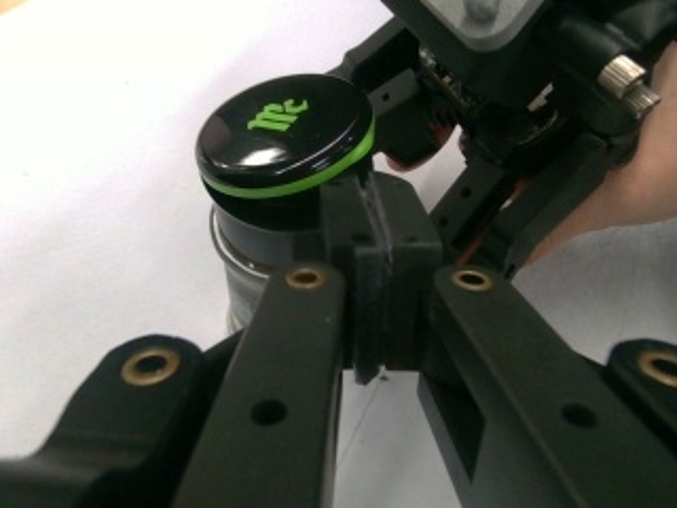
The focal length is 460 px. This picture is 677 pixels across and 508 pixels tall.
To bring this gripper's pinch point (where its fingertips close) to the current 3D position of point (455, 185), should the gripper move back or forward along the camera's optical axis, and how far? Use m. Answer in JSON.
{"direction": "forward", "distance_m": 0.025}

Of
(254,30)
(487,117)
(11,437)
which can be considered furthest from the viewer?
(254,30)

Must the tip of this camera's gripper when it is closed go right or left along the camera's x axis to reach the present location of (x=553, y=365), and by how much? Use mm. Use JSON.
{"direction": "right", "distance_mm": 25}

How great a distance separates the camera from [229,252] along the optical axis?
12.3 cm

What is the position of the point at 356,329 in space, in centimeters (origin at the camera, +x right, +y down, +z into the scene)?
(0.3, 1.4, 8.8)

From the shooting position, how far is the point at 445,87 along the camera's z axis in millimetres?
134

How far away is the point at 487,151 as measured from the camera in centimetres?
12.7

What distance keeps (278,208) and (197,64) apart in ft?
0.683

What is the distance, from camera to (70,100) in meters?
0.246

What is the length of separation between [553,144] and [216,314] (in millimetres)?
143

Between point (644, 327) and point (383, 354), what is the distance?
0.626 feet

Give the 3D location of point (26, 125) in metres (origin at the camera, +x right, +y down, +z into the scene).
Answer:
(-0.161, -0.066, 0.233)

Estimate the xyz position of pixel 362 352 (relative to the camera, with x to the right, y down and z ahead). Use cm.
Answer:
(0.5, 1.9, 8.9)

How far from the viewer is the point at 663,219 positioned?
16.1 centimetres

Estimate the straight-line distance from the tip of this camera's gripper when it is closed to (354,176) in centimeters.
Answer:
1.4

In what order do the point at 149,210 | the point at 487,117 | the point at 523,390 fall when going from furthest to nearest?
the point at 149,210
the point at 487,117
the point at 523,390

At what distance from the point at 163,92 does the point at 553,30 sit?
0.225m

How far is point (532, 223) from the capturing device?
0.395 feet

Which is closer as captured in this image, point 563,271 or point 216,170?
point 216,170

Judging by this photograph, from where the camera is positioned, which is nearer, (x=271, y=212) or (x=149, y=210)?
(x=271, y=212)

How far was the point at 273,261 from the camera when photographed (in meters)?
0.117

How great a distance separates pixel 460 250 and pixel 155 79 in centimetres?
21.4

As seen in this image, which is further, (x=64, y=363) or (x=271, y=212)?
(x=64, y=363)

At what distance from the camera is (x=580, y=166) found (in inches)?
4.56

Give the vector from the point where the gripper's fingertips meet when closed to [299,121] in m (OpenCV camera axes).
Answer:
(-0.013, -0.027, 0.001)

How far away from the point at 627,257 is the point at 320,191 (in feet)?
0.691

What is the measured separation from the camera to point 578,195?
124 mm
